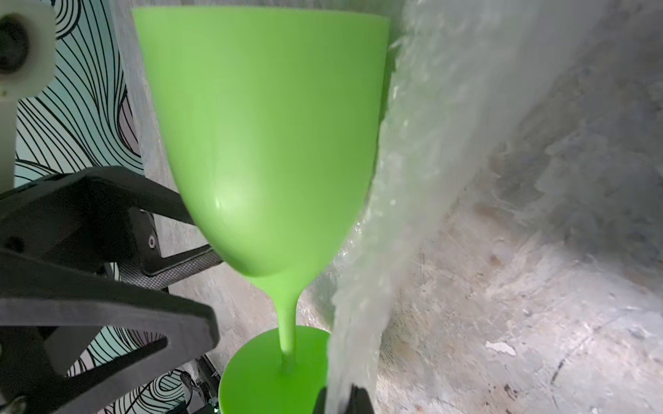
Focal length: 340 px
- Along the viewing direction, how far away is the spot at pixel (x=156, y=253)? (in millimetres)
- 189mm
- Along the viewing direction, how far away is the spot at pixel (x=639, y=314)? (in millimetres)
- 91mm
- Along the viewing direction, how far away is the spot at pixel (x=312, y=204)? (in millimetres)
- 112mm
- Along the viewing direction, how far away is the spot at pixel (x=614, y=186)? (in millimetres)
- 89mm
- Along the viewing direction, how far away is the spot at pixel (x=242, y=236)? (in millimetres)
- 116mm
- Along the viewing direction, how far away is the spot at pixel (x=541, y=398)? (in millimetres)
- 117mm
